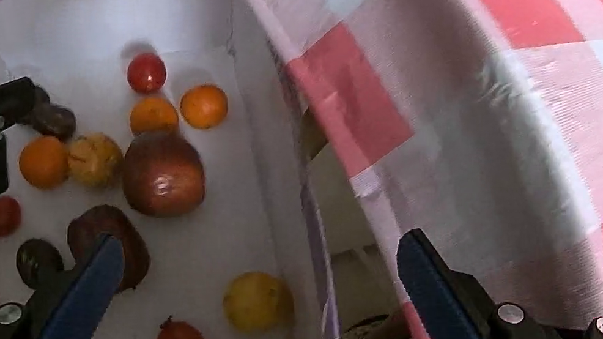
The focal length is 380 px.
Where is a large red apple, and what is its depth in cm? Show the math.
Position in the image: (164, 177)
Opposite edges: (157, 133), (169, 217)
Apparent size = √((169 − 157)² + (217 − 133)²) = 85 px
True size ≈ 5.8 cm
Depth = focal length × true size ÷ apparent size = 380 × 5.8 ÷ 85 = 25.9 cm
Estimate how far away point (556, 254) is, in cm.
7.7
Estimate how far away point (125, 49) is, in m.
0.35
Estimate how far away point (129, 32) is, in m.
0.33
